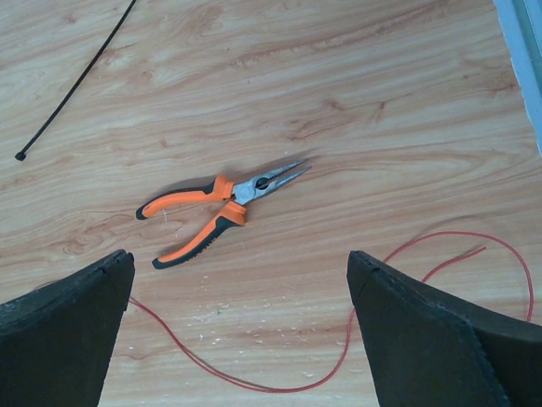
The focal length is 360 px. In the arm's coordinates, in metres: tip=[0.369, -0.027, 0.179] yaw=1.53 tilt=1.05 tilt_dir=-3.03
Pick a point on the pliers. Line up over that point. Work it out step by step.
Pliers: pixel (240, 194)
Going straight down, the gripper lands at: (283, 265)
Gap right in the image ≈ -0.032 m
Gap up in the image ≈ 0.060 m
Image right, in the arm's axes = (cos(yaw), sin(yaw)) = (cos(1.53), sin(1.53)) = (0.041, 0.999)
Image up, in the arm's axes = (-sin(yaw), cos(yaw)) = (-0.999, 0.041)
Move = gap right × image right + gap up × image up = -0.032 × (0.041, 0.999) + 0.060 × (-0.999, 0.041) = (-0.061, -0.030) m
New position = tip + move = (0.369, -0.027) + (-0.061, -0.030) = (0.308, -0.057) m
Length of the move = √((-0.061)² + (-0.030)²) = 0.068 m
Lined up before moving (within 0.02 m)? 0.068 ≥ 0.02, so no
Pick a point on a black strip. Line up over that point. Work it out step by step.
Black strip: pixel (21, 155)
Going straight down, the gripper lands at: (283, 265)
Gap right in the image ≈ -0.281 m
Gap up in the image ≈ 0.120 m
Image right, in the arm's axes = (cos(yaw), sin(yaw)) = (cos(1.53), sin(1.53)) = (0.041, 0.999)
Image up, in the arm's axes = (-sin(yaw), cos(yaw)) = (-0.999, 0.041)
Move = gap right × image right + gap up × image up = -0.281 × (0.041, 0.999) + 0.120 × (-0.999, 0.041) = (-0.131, -0.276) m
New position = tip + move = (0.369, -0.027) + (-0.131, -0.276) = (0.238, -0.303) m
Length of the move = √((-0.131)² + (-0.276)²) = 0.306 m
Lined up before moving (within 0.02 m)? 0.306 ≥ 0.02, so no
